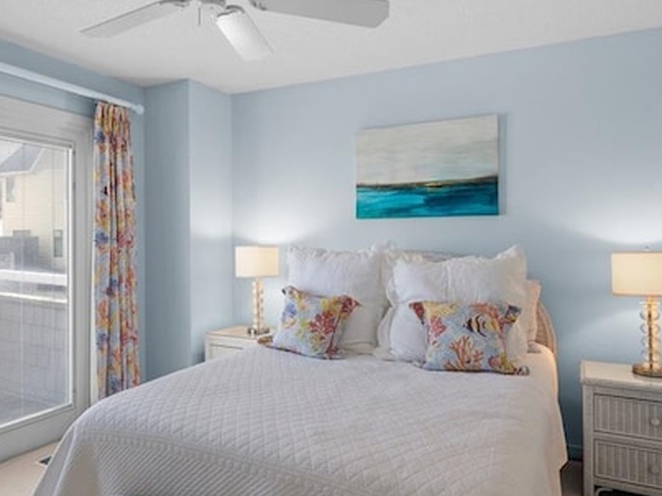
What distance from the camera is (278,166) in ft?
13.5

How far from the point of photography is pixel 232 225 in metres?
4.29

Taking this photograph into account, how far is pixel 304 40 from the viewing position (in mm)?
3119

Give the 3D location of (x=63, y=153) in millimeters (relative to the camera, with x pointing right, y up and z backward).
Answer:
(-1827, 643, -3466)

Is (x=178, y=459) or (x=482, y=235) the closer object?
(x=178, y=459)

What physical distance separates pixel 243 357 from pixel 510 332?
4.47 feet

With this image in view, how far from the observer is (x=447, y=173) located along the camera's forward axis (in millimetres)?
3561

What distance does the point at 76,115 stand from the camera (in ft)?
11.3

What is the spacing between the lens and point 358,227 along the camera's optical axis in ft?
12.6

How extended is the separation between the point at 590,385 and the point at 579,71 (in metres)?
1.80

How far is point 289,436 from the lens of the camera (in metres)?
1.74

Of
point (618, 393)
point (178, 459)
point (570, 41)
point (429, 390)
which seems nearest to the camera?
point (178, 459)

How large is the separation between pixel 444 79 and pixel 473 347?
6.16 ft

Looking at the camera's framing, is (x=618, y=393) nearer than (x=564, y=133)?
Yes

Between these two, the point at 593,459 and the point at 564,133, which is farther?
the point at 564,133

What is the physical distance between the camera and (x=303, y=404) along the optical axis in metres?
2.05

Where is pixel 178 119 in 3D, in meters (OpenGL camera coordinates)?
(-1.15, 0.96, -3.88)

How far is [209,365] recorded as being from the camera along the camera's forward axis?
8.61ft

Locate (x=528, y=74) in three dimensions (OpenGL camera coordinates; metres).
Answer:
(1.20, 1.07, -3.39)

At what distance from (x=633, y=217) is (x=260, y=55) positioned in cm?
229

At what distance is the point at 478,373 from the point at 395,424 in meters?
0.83

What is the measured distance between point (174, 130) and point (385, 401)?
2.69 metres

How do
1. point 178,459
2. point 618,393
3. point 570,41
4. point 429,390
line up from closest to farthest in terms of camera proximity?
point 178,459 < point 429,390 < point 618,393 < point 570,41
